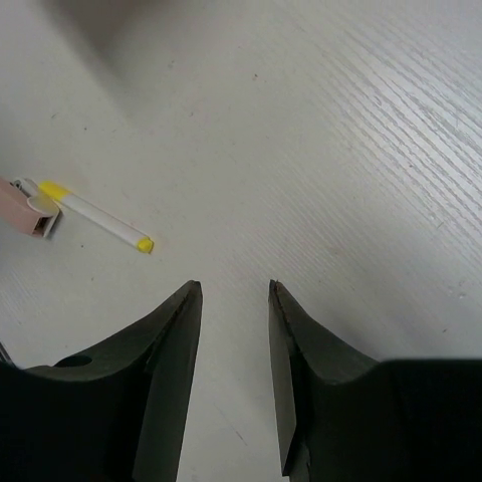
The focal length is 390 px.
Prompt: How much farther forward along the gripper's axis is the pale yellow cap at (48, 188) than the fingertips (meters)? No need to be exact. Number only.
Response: 0.17

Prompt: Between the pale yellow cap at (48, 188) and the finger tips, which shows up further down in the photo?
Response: the finger tips

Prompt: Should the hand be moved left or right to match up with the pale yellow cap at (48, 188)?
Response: left

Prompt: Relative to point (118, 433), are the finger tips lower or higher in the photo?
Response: higher

